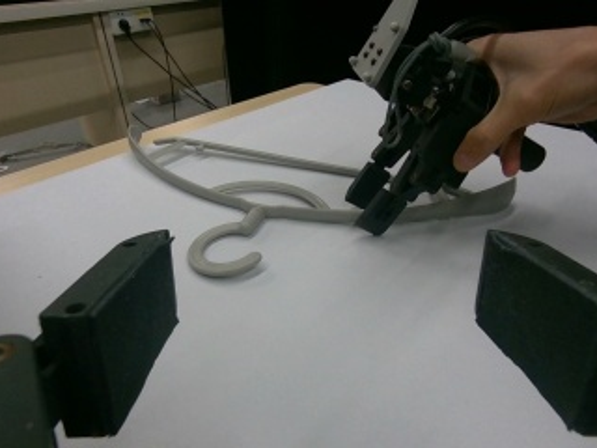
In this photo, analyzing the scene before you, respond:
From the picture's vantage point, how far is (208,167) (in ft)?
1.451

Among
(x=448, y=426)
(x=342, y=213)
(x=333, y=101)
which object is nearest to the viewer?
(x=448, y=426)

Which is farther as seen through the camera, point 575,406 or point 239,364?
point 239,364

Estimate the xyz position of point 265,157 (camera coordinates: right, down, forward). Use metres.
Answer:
(-0.036, -0.073, 0.446)

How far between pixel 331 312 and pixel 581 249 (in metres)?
0.212

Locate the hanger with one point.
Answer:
[273, 196]

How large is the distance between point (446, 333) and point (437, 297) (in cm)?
3.1

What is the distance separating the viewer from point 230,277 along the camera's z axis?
29.5 cm

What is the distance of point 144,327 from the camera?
83 mm

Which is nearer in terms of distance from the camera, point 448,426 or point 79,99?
point 448,426

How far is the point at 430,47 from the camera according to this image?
0.258 metres

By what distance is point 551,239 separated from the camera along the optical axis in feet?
1.075

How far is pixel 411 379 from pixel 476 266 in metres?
0.120

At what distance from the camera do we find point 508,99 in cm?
26.2

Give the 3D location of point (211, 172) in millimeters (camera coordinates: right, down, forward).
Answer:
(-92, -55, 431)

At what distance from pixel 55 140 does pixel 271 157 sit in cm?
218.9

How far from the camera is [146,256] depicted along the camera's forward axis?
0.278 feet

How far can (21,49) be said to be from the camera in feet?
4.417
